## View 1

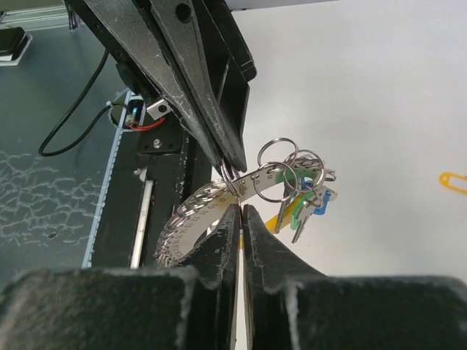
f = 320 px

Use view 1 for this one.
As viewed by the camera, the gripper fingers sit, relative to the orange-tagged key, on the left.
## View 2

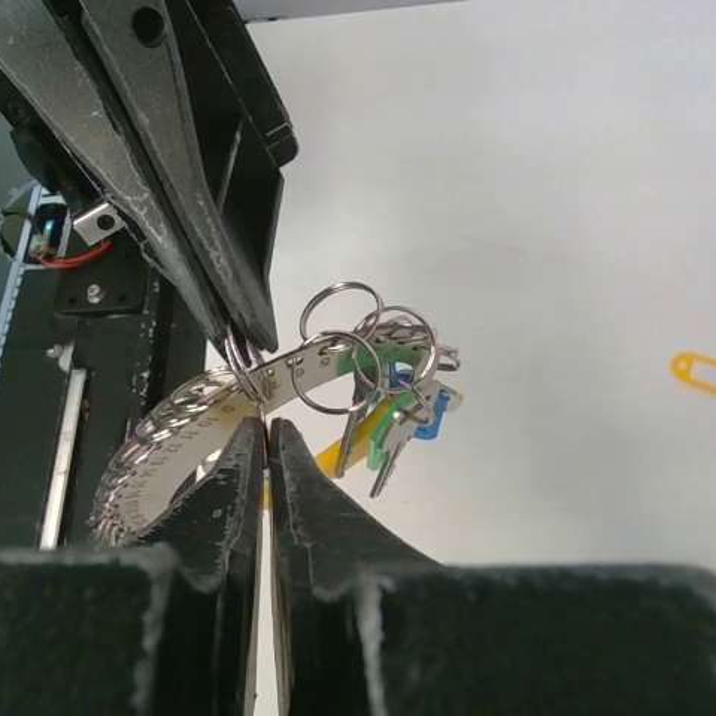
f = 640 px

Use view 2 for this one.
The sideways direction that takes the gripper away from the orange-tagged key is left.
